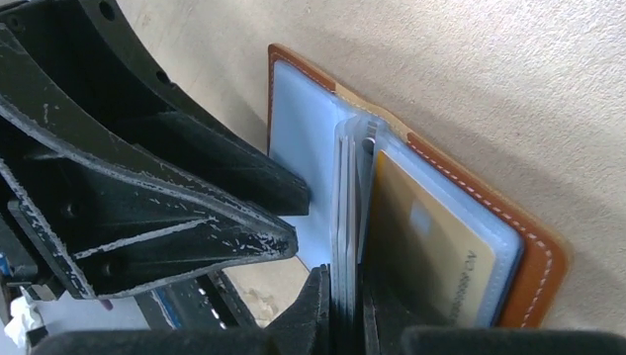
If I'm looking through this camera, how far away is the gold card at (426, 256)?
5.1 inches.
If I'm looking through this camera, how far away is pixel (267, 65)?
8.9 inches.
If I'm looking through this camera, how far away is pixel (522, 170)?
5.5 inches.
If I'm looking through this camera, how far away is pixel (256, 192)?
7.7 inches.
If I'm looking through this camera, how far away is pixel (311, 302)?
4.0 inches.
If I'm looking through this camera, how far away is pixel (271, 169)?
7.5 inches.
